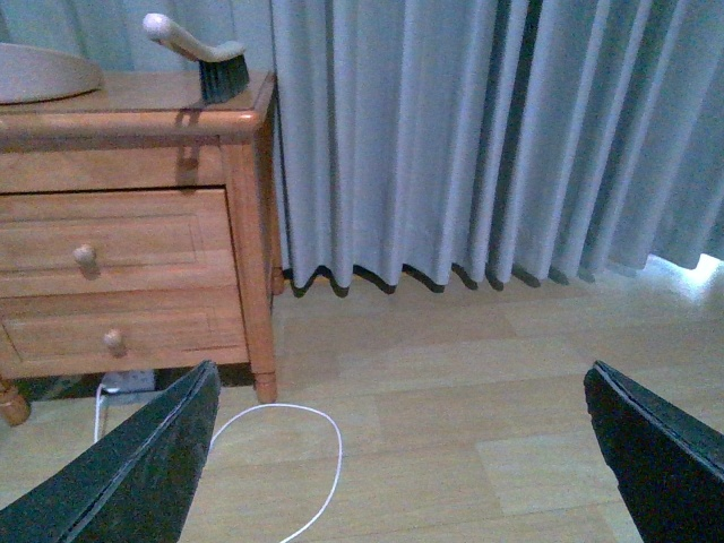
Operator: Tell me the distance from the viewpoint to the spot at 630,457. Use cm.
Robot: Somewhere near 8.6 centimetres.
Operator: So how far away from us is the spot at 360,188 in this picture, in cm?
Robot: I'd estimate 94.8 centimetres.
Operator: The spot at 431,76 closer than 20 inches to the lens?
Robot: nope
